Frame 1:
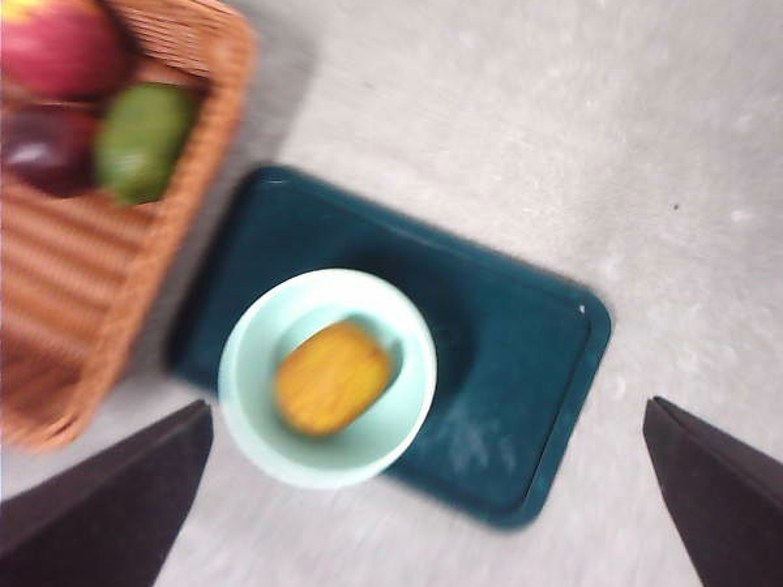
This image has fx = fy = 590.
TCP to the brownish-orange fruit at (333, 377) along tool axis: 0.197 m.
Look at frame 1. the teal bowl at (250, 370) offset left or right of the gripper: 0.106 m to the left.
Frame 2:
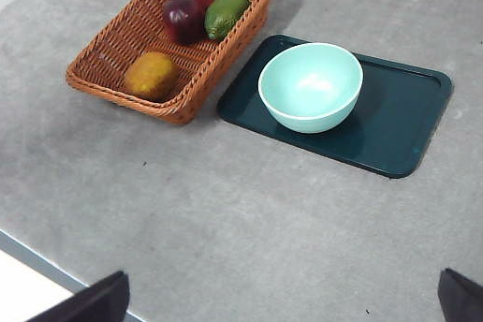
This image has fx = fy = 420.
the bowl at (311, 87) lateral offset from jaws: 0.035 m to the right.
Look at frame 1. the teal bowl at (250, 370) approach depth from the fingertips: 0.200 m.
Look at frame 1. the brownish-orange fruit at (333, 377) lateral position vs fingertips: 0.056 m to the left.
